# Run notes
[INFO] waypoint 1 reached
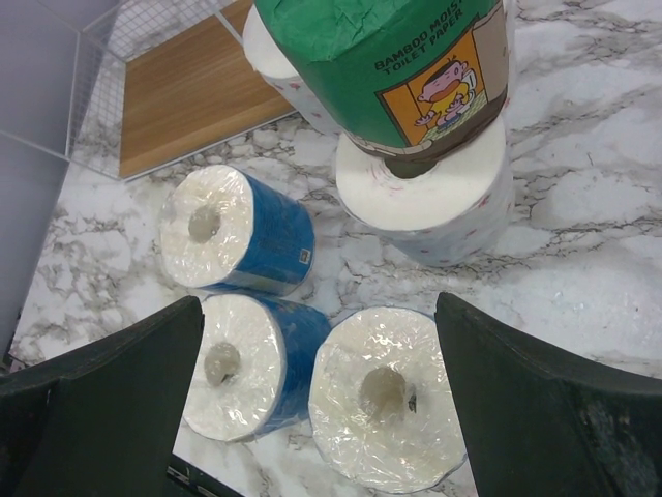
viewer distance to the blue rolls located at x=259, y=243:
331 mm
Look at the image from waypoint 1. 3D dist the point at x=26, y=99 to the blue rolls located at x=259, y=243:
564 mm
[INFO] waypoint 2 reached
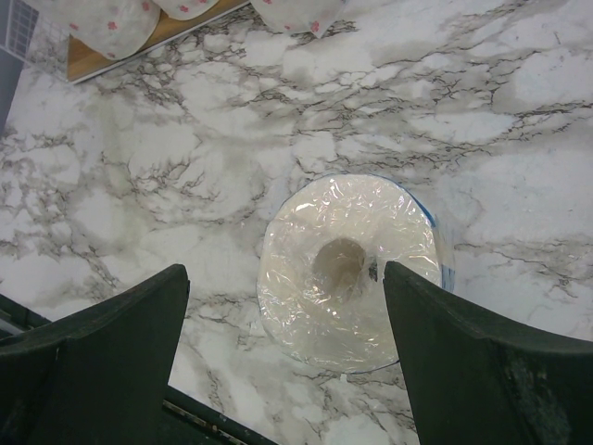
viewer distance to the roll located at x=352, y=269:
195 mm
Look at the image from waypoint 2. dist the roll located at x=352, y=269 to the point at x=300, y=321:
42 mm
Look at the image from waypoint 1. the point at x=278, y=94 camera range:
460 mm
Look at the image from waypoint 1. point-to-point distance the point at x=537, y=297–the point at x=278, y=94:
340 mm
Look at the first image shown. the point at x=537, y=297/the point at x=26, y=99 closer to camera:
the point at x=537, y=297
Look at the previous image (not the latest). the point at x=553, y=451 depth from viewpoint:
69 mm
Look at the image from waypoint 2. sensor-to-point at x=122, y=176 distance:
438 mm
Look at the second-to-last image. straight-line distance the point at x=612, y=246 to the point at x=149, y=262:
495 mm
